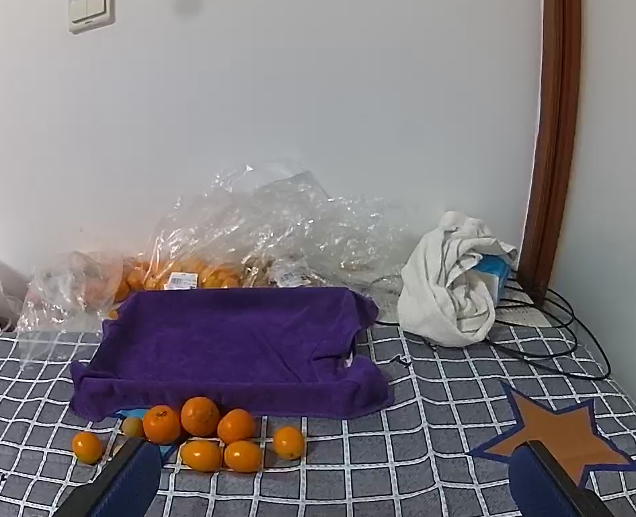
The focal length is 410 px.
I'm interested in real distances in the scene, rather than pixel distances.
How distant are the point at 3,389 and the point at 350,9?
775 millimetres

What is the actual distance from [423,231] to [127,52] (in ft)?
1.975

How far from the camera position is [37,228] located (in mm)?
708

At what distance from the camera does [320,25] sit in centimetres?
59.9

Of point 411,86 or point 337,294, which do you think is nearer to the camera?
point 337,294

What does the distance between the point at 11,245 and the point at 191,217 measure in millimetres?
445

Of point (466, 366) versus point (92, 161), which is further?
point (92, 161)

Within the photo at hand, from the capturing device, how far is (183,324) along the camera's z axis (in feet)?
1.890

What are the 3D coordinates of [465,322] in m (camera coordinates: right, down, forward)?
(0.192, 0.080, 0.511)

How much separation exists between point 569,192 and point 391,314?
0.407 meters

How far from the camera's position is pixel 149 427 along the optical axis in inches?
14.73

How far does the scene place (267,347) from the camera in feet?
1.719

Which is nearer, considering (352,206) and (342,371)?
(342,371)

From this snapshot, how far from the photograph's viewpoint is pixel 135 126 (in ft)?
2.130

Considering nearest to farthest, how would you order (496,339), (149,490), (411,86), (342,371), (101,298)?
(149,490) → (342,371) → (496,339) → (101,298) → (411,86)

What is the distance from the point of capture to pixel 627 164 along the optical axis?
477mm

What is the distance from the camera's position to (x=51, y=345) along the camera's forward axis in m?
0.524

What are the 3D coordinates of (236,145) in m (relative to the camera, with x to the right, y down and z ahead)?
(-0.138, -0.194, 0.677)

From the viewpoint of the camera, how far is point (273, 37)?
604mm

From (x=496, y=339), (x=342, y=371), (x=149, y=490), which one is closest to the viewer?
(x=149, y=490)

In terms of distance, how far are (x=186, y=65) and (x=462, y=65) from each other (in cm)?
45.7

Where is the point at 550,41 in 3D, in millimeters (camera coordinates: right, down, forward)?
(395, -401, 572)

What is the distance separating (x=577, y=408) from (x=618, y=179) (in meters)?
0.354
